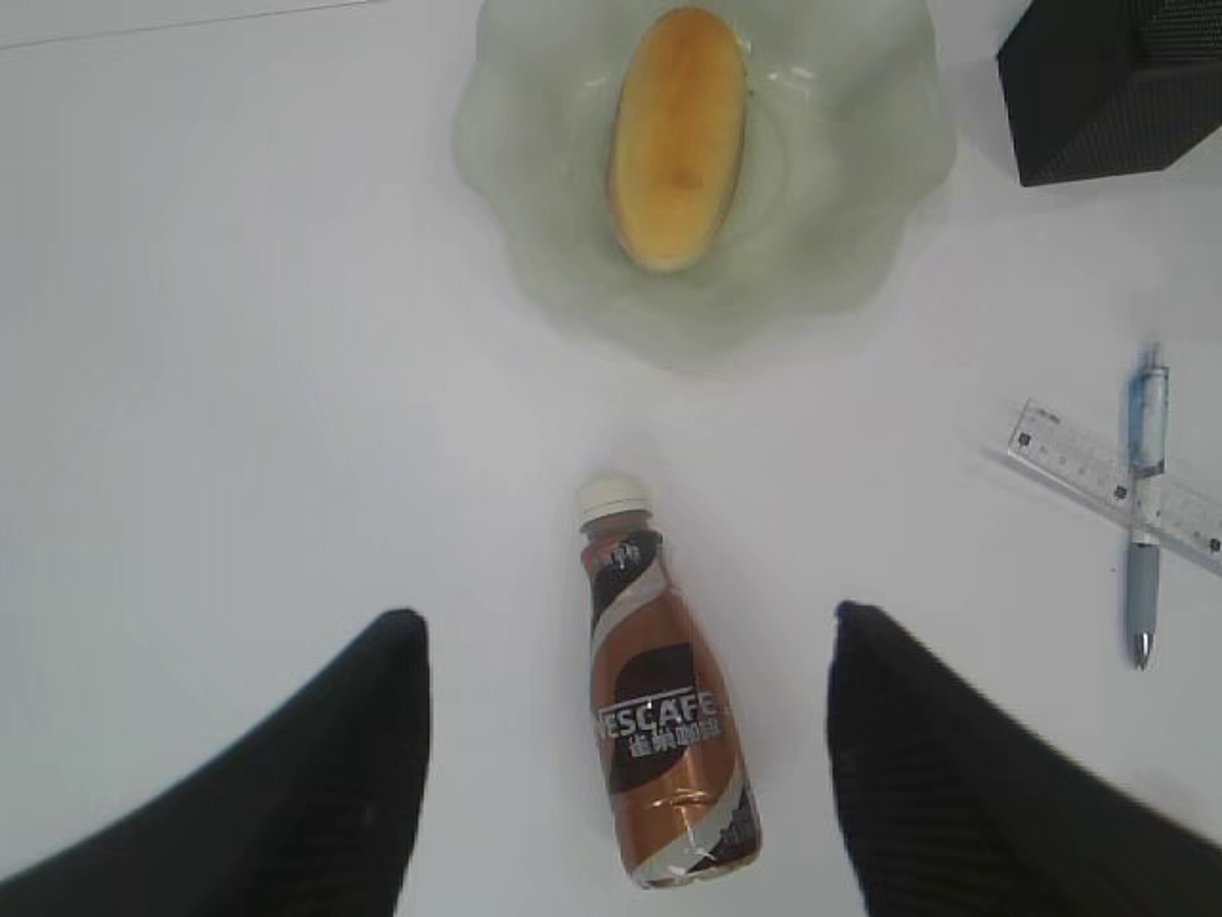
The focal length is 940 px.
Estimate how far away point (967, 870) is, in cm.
7.8
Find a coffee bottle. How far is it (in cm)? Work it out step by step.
Location: (659, 719)
Opposite edges: (610, 479), (699, 880)
Span in pixels = sqrt((699 - 610)^2 + (880 - 479)^2) = 411 px
Actual span: about 16.3 cm
Depth = focal length * actual span / span in pixels = 940 * 16.3 / 411 = 37.3 cm
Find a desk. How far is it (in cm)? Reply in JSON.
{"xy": [230, 383], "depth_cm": 45.6}
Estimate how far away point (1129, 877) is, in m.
0.065
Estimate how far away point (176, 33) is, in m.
0.484
